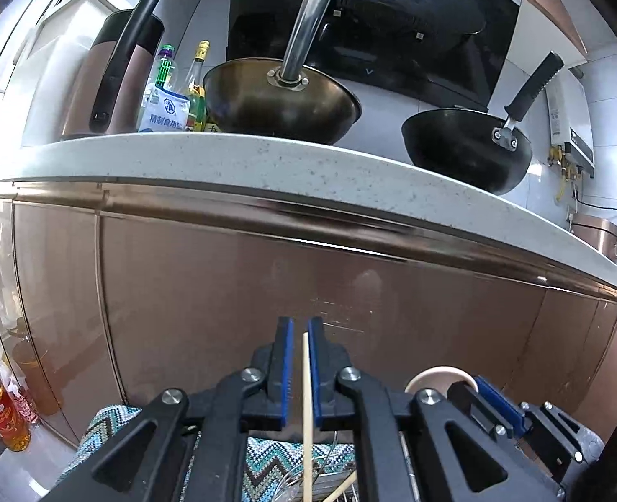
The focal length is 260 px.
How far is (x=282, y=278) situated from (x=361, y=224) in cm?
8.1

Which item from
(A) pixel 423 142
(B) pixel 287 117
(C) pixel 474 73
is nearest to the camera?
(B) pixel 287 117

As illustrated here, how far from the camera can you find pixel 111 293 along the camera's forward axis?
221 mm

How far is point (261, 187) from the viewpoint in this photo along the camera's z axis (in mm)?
198

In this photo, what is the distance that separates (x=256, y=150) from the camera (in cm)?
19.2

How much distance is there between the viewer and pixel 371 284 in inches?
8.74

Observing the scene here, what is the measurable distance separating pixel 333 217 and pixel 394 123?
0.693 meters

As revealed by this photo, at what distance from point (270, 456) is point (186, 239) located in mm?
262

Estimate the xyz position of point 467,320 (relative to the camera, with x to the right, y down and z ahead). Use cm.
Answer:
(17.5, 7.4, 23.5)

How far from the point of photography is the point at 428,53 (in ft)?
1.785

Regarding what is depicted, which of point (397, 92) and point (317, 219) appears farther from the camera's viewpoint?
point (397, 92)

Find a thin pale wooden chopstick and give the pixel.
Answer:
(307,414)

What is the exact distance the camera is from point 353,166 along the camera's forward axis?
195mm

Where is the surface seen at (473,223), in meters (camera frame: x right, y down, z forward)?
(0.156, -0.026, 0.206)

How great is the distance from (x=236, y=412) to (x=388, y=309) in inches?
7.57

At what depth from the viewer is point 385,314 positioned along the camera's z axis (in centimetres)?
22.9

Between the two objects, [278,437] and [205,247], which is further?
[278,437]

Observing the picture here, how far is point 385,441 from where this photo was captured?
0.050 meters
